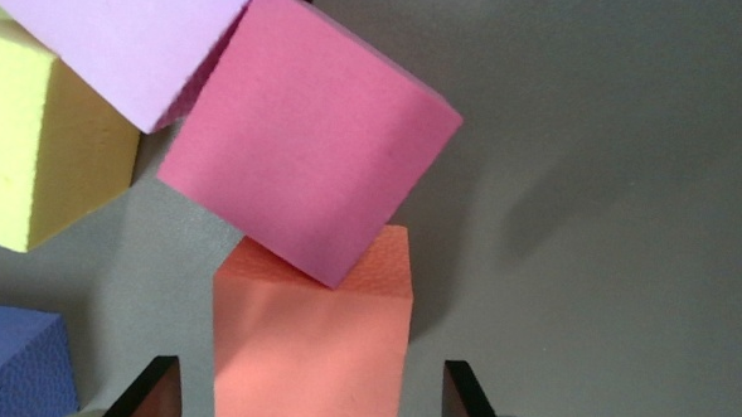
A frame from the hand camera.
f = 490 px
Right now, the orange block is 2.3 cm from the gripper tips.
